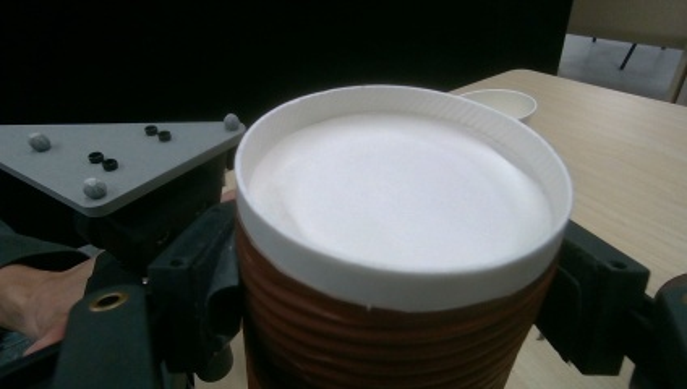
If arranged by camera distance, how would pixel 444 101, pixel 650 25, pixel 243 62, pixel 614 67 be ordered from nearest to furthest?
pixel 444 101 < pixel 243 62 < pixel 650 25 < pixel 614 67

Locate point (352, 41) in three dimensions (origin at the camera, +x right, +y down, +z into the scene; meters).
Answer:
(0.023, -0.360, 0.828)

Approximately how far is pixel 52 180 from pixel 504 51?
1.46m

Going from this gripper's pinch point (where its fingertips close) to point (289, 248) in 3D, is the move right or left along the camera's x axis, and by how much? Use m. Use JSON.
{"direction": "left", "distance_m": 0.017}

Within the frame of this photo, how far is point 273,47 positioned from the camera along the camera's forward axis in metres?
0.71

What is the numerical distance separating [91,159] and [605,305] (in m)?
0.15

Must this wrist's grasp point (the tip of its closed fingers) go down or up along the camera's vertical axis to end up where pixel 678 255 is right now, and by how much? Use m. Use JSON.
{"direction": "down", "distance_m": 0.039}

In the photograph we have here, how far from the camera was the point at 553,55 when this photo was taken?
3.952 feet

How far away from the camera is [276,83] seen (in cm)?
75.1

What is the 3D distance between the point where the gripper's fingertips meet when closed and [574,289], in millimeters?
57

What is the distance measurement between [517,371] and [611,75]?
7.526 feet

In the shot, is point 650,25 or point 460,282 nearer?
point 460,282

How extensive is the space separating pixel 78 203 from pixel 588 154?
0.45 m

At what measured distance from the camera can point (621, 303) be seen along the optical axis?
6.8 cm

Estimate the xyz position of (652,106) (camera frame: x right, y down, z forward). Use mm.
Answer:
(394, -112, 445)

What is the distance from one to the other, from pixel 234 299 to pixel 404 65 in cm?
101.4

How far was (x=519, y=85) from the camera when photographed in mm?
557

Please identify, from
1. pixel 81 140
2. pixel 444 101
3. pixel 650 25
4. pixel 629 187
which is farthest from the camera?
pixel 650 25

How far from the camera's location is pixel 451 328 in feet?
0.18

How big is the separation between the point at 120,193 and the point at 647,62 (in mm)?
2652

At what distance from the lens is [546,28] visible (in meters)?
1.18

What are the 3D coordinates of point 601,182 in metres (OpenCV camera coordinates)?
(0.253, -0.012, 0.342)

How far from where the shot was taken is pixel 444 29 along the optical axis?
41.09 inches

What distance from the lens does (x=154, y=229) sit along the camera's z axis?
0.14 metres

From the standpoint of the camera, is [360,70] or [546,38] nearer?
[360,70]

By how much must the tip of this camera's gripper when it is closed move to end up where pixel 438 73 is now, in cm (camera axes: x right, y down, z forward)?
(29.6, -39.1, 101.0)

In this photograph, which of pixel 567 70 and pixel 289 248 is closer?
pixel 289 248
